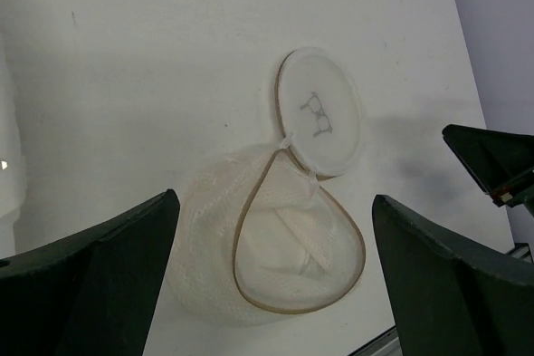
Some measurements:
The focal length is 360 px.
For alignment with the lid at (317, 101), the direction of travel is right.
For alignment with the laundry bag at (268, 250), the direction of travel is left.
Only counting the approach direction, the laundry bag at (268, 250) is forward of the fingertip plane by 8.1 centimeters.
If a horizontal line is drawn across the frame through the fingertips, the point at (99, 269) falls below it.
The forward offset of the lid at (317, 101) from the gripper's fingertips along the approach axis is 26.5 centimeters.
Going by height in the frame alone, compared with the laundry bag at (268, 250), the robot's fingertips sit higher.
